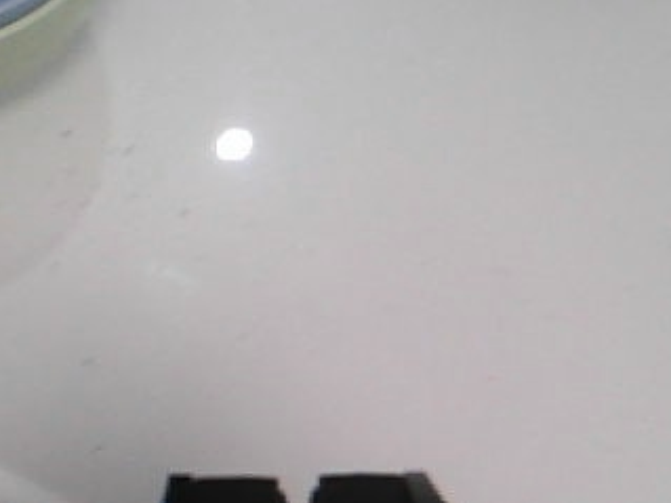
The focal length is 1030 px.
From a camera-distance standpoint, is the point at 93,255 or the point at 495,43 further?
the point at 495,43

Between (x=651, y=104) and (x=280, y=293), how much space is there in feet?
0.542

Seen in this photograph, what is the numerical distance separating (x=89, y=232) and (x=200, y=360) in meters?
0.060

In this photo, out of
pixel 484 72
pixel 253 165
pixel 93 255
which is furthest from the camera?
pixel 484 72

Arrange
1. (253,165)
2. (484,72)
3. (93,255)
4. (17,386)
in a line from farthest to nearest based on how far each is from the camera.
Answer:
(484,72) > (253,165) > (93,255) > (17,386)

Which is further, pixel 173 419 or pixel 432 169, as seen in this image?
pixel 432 169

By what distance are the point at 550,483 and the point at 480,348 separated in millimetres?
48

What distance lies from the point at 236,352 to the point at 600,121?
16.7 cm

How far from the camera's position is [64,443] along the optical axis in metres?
0.312

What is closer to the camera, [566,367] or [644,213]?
[566,367]

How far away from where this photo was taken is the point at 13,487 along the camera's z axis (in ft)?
0.996

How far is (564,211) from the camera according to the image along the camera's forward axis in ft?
1.234

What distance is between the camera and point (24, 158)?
357 mm

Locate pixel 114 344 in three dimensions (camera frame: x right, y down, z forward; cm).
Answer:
(-7.1, 3.0, 33.0)

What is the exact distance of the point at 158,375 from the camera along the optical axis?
326mm

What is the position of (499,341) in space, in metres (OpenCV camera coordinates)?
(0.054, 0.030, 0.348)

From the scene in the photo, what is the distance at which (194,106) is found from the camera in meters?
0.378

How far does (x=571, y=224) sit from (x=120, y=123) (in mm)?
165

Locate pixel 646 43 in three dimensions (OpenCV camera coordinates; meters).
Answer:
(0.122, -0.082, 0.419)

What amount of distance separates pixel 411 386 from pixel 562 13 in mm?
175

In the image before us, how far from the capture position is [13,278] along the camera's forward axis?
0.336 m

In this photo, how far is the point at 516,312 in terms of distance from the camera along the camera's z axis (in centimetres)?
35.4

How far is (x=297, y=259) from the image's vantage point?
1.158 ft
